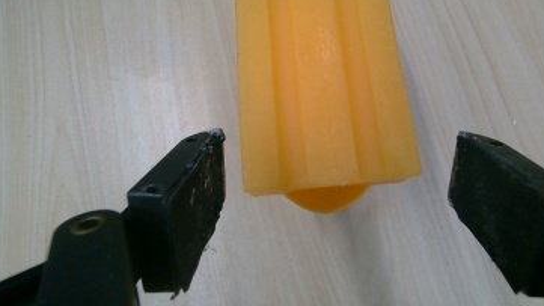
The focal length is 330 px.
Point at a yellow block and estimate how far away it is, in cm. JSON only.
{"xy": [326, 127], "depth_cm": 13.1}
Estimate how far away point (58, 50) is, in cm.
23.3
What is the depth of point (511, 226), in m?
0.074
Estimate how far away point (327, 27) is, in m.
0.144
